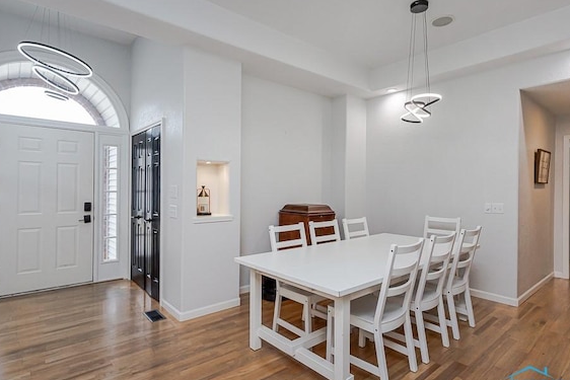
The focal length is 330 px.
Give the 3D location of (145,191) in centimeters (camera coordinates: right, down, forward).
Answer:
(-177, 2, 424)

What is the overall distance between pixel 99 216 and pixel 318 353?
11.8 ft

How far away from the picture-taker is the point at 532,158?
4.02 metres

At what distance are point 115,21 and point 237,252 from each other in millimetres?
2479

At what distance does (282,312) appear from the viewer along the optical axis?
3.52 m

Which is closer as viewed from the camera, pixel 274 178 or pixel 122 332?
pixel 122 332

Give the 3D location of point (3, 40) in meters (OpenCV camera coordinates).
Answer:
(-3.30, -1.76, 3.99)

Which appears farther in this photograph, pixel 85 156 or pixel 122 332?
pixel 85 156

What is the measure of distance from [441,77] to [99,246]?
5081mm

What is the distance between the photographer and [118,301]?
3828 millimetres

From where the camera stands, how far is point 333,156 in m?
5.04

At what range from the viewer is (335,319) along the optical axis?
6.55 ft

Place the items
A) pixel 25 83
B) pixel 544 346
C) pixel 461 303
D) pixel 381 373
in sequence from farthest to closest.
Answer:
pixel 25 83 → pixel 461 303 → pixel 544 346 → pixel 381 373

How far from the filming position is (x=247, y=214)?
4.21 metres

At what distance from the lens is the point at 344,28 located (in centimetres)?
364

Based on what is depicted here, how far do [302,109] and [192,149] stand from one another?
199 cm

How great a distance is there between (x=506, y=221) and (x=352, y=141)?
7.35 feet

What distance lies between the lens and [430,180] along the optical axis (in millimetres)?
4357

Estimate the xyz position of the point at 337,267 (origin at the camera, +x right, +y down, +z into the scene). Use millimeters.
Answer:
(381, 560, 2356)

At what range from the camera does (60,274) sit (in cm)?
432

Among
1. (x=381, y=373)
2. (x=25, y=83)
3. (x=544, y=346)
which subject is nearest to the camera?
(x=381, y=373)

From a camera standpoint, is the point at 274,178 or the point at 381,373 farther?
the point at 274,178

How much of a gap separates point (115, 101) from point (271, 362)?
4.10 metres
